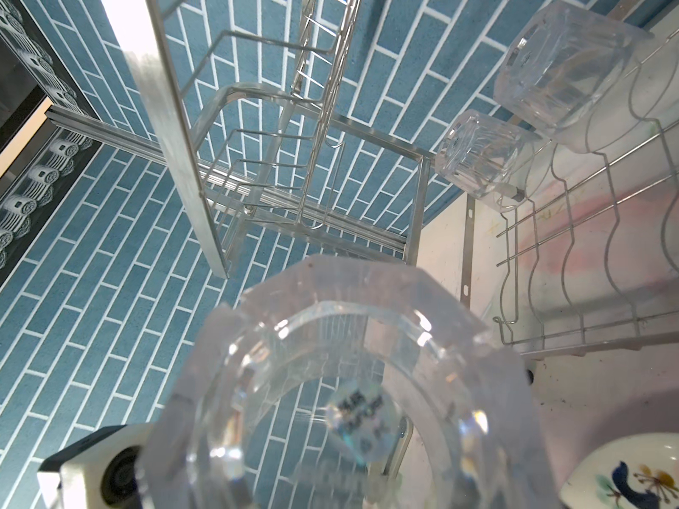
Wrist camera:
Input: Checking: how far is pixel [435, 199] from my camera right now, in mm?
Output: Pixel [435, 199] has a depth from the camera of 663 millimetres.
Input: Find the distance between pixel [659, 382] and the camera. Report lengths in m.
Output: The range from the camera to pixel [659, 382] is 0.200 metres.
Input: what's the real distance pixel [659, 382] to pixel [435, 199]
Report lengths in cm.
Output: The 3D distance between pixel [659, 382] and pixel [435, 199] comes to 50.4 centimetres.
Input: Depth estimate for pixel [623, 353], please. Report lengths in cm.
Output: In camera coordinates, pixel [623, 353] has a depth of 22.7 centimetres.
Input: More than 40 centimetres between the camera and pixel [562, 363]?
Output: no
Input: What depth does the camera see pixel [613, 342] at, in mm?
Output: Pixel [613, 342] appears at a camera distance of 235 millimetres.
